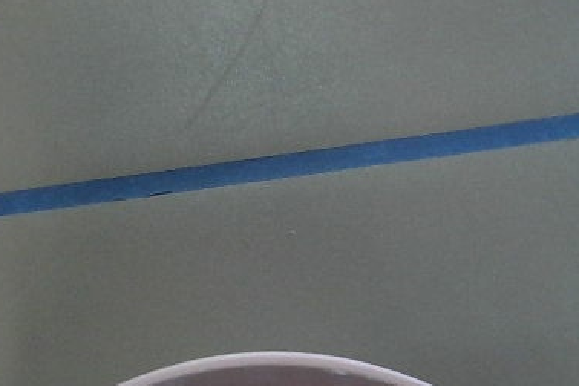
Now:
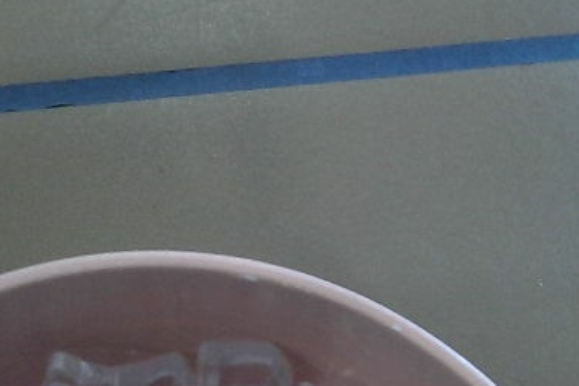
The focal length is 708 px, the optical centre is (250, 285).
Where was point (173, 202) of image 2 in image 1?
[259, 275]
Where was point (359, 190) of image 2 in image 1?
[421, 259]
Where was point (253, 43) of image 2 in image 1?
[324, 131]
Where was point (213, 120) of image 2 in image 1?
[291, 201]
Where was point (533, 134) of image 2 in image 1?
out of view
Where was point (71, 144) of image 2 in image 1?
[169, 227]
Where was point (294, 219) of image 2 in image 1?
[365, 287]
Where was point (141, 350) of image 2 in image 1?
out of view
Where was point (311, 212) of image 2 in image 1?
[380, 280]
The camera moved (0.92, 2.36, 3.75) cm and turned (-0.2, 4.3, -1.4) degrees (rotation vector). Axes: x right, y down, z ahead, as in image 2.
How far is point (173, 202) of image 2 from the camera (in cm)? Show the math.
Same point in image 1: (259, 275)
Lens distortion: small
Without the rotation = (259, 275) rotated by (0.2, -4.3, 1.4) degrees = (206, 272)
Disparity in y = 272 - 202 = 70 px
Pixels from centre = 272 - 285 = -13 px
Depth = (focal length * move down - pixels from centre * move ahead) / disparity = (708 * 2.36 - (-13) * 3.75) / 70 = (1670.88 - (-48.75)) / 70 = 1719.63 / 70 = 24.6 cm
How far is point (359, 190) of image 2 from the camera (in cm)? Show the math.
Same point in image 1: (421, 259)
Lens distortion: small
Without the rotation = (421, 259) rotated by (0.2, -4.3, 1.4) degrees = (366, 260)
Disparity in y = 260 - 190 = 70 px
Pixels from centre = 260 - 285 = -25 px
Depth = (focal length * move down - pixels from centre * move ahead) / disparity = (708 * 2.36 - (-25) * 3.75) / 70 = (1670.88 - (-93.75)) / 70 = 1764.63 / 70 = 25.2 cm
